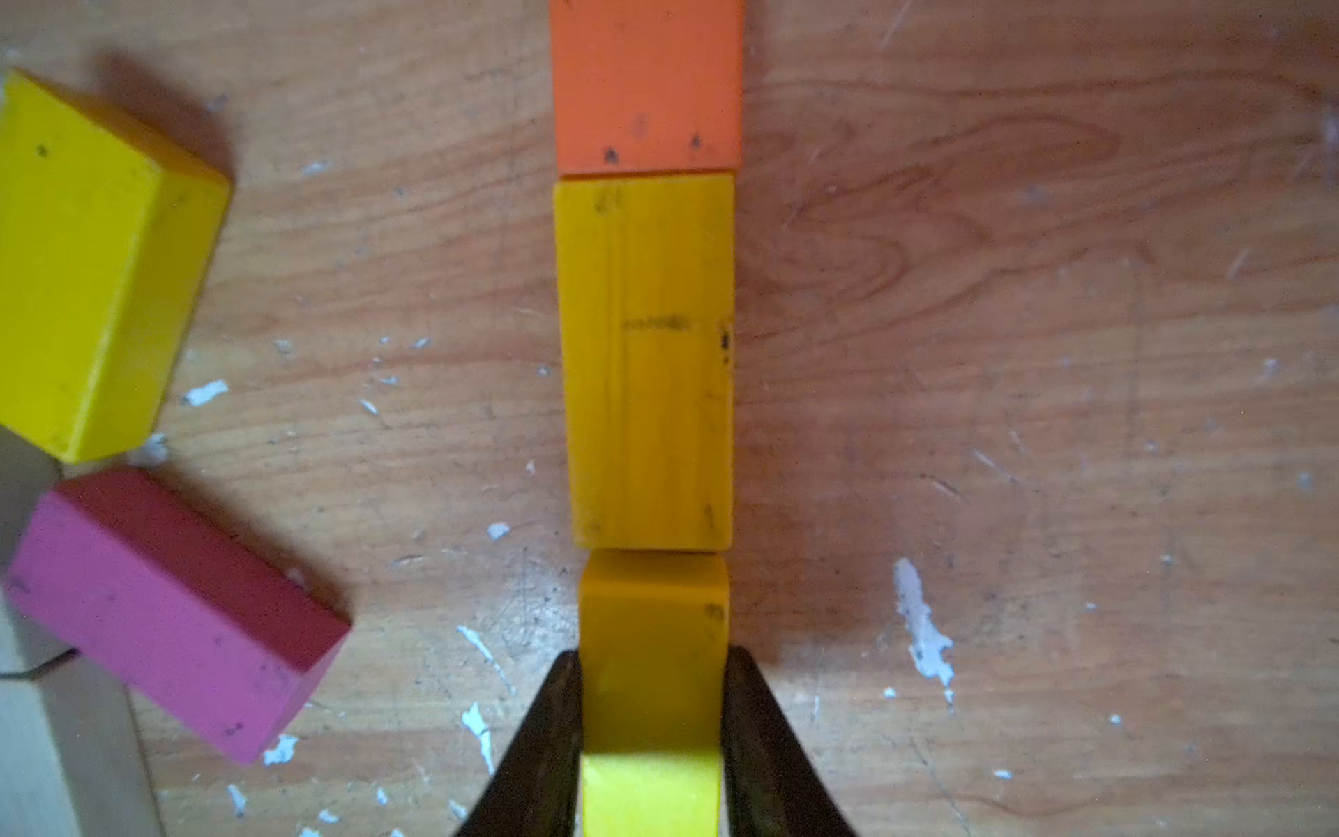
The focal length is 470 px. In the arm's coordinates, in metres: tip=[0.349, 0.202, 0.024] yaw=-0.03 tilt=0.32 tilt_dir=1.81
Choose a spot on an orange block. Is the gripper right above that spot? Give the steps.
Orange block: at (648, 59)
Spot straight below the gripper: (658, 675)
Offset right in the picture ≈ -0.001 m
Offset up in the picture ≈ 0.102 m
Picture right, in the arm's axes = (cos(yaw), sin(yaw)) = (cos(-0.03), sin(-0.03)) = (1.000, -0.030)
Picture up, in the arm's axes = (-sin(yaw), cos(yaw)) = (0.030, 1.000)
Move = offset right × picture right + offset up × picture up = -0.001 × (1.000, -0.030) + 0.102 × (0.030, 1.000) = (0.002, 0.102) m
New position = tip + move = (0.349, 0.202) + (0.002, 0.102) = (0.351, 0.304) m
Distance to move = √(0.002² + 0.102²) = 0.102 m
Lined up (within 0.02 m)? 0.102 ≥ 0.02, so no
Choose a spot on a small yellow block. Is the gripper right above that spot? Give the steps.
Small yellow block: at (653, 597)
Spot straight below the gripper: (658, 675)
Offset right in the picture ≈ 0.000 m
Offset up in the picture ≈ 0.022 m
Picture right, in the arm's axes = (cos(yaw), sin(yaw)) = (cos(-0.03), sin(-0.03)) = (1.000, -0.030)
Picture up, in the arm's axes = (-sin(yaw), cos(yaw)) = (0.030, 1.000)
Move = offset right × picture right + offset up × picture up = 0.000 × (1.000, -0.030) + 0.022 × (0.030, 1.000) = (0.001, 0.022) m
New position = tip + move = (0.349, 0.202) + (0.001, 0.022) = (0.350, 0.224) m
Distance to move = √(0.001² + 0.022²) = 0.022 m
Lined up (within 0.02 m)? 0.022 ≥ 0.02, so no
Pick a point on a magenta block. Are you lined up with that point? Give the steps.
Magenta block: at (132, 579)
Spot straight below the gripper: (658, 675)
Offset right in the picture ≈ -0.107 m
Offset up in the picture ≈ 0.017 m
Picture right, in the arm's axes = (cos(yaw), sin(yaw)) = (cos(-0.03), sin(-0.03)) = (1.000, -0.030)
Picture up, in the arm's axes = (-sin(yaw), cos(yaw)) = (0.030, 1.000)
Move = offset right × picture right + offset up × picture up = -0.107 × (1.000, -0.030) + 0.017 × (0.030, 1.000) = (-0.106, 0.020) m
New position = tip + move = (0.349, 0.202) + (-0.106, 0.020) = (0.243, 0.222) m
Distance to move = √((-0.106)² + 0.020²) = 0.108 m
Lined up (within 0.02 m)? 0.108 ≥ 0.02, so no
